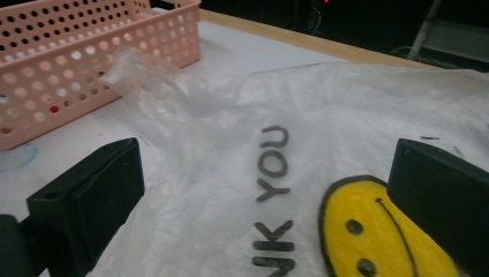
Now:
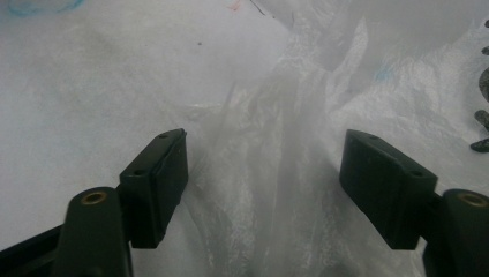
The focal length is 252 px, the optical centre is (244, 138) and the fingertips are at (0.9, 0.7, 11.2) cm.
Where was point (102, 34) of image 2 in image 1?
[44, 177]
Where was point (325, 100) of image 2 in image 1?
[176, 192]
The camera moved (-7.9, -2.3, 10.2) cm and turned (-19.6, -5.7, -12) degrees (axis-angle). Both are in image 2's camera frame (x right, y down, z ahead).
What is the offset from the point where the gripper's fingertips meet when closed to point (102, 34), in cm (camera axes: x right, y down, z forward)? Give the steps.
Same point in image 1: (44, 177)
Lens distortion: small, but the shift is too small to rely on once the turn is undone
Depth ~ 14.5 cm
Right of the camera ~ -8.3 cm
Down from the camera ~ -6.1 cm
Offset = (right, down, depth) - fingertips = (-8.3, -6.1, 14.5) - (0.9, 0.7, 11.2) = (-9.2, -6.8, 3.3) cm
Between the fingers? no
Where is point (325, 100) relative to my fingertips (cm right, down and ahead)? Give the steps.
Same point in image 1: (176, 192)
Lens distortion: small
Without the rotation = (176, 192) rotated by (19.6, 5.7, 12) degrees = (202, 93)
Disparity in x = 202 - 325 = -123 px
Pixels from centre = 202 - 244 = -42 px
Depth = (focal length * move right - pixels from centre * move ahead) / disparity = (252 * (-7.9) - (-42) * 10.2) / (-123) = (-1990.8 - (-428.4)) / (-123) = -1562.4 / (-123) = 12.7 cm
Right of the camera = (x - centre x) * depth / focal length = (325 - 244) * 12.7 / 252 = 4.1 cm
Down from the camera = (y - centre y) * depth / focal length = (100 - 138) * 12.7 / 252 = -1.9 cm
Offset = (right, down, depth) - fingertips = (4.1, -1.9, 12.7) - (0.9, 0.7, 11.2) = (3.2, -2.6, 1.5) cm
Between the fingers? no
